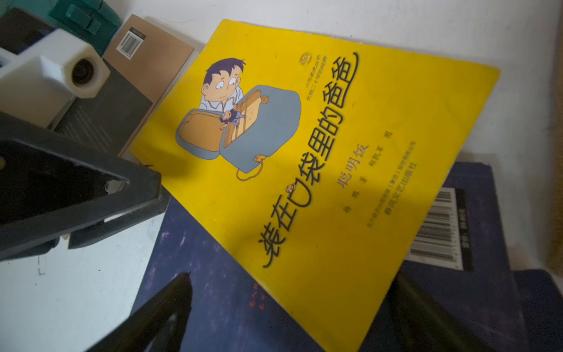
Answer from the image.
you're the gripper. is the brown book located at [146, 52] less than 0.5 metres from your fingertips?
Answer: Yes.
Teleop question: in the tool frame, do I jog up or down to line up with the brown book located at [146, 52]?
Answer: Up.
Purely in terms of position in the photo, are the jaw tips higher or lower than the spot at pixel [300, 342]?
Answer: Higher.
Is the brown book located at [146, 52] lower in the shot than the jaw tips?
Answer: No.
